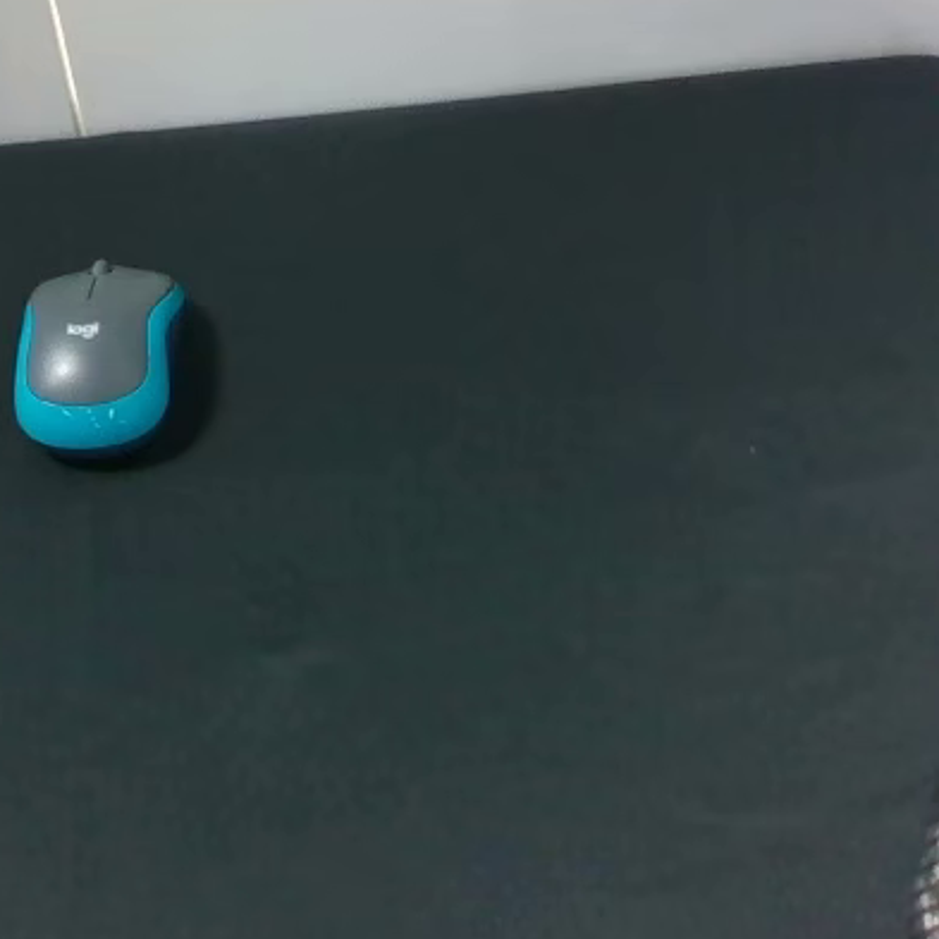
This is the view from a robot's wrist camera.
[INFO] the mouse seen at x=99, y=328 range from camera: 0.501 metres.
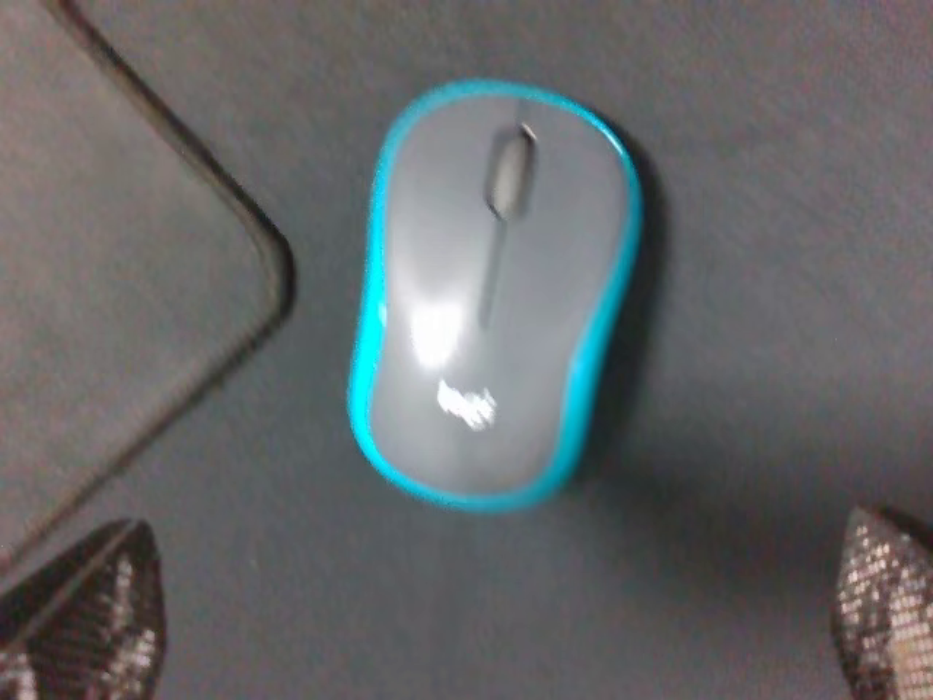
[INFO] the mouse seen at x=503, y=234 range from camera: 0.191 metres.
